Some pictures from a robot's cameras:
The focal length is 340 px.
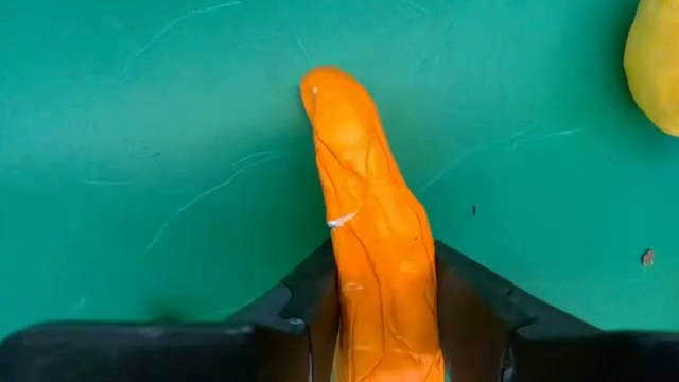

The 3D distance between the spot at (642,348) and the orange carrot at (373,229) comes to 2.4 in.
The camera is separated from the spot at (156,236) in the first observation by 4.2 in.
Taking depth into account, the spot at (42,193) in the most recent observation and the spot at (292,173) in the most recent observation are 2.9 in apart.
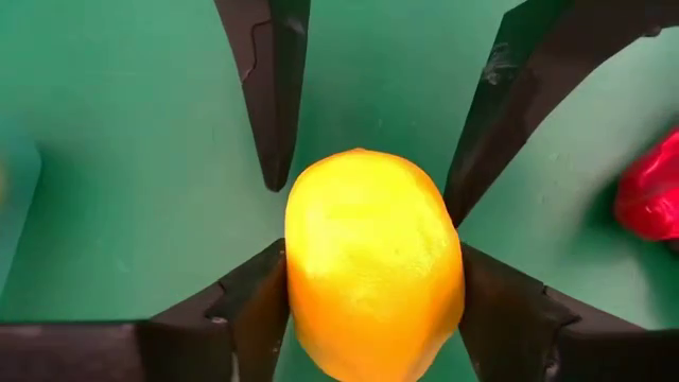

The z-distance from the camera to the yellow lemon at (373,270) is 3.1 in.
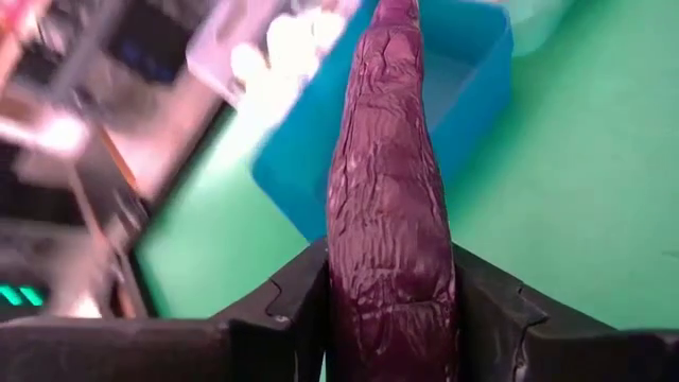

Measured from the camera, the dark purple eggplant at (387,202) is 3.0 in away.
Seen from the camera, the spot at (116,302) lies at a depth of 17.0 in.
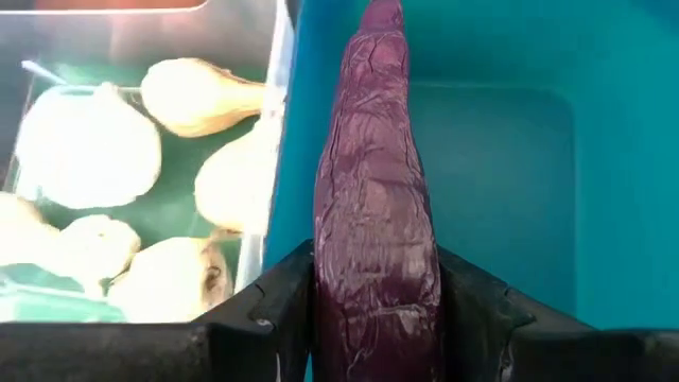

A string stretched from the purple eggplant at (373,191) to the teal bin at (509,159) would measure 4.2 in.
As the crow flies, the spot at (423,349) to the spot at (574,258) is 4.5 in.
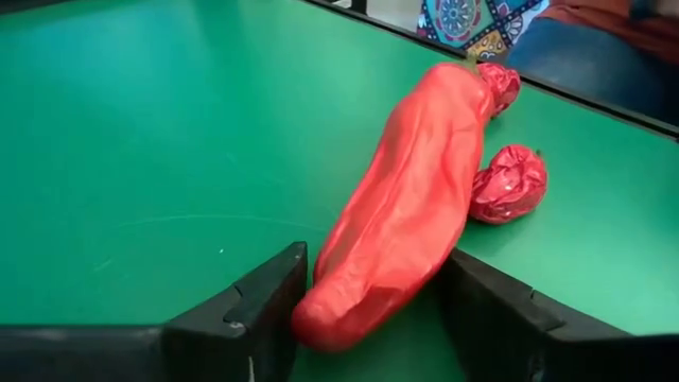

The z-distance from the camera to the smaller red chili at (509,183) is 4.6 in.
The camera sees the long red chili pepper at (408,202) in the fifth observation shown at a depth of 3.5 in.
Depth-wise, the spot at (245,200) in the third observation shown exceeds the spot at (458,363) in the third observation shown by 11.8 in.
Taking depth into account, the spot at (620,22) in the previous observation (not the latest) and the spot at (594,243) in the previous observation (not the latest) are 3.4 in apart.
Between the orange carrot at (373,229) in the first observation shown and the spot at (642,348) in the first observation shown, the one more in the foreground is the spot at (642,348) in the first observation shown.
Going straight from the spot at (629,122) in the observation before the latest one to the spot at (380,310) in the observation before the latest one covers 5.0 in.
